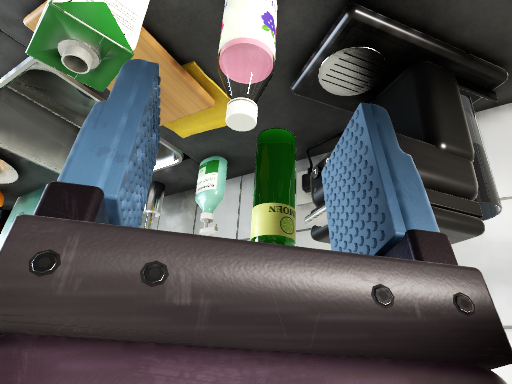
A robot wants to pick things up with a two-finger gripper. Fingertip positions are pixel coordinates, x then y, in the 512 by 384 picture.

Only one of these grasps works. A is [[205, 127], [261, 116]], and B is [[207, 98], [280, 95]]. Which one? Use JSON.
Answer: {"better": "B", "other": "misses"}

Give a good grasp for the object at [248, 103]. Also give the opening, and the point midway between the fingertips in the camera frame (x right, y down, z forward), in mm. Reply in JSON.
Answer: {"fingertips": [[218, 96], [268, 101]], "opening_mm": 54, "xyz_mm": [-13, -98, 377]}

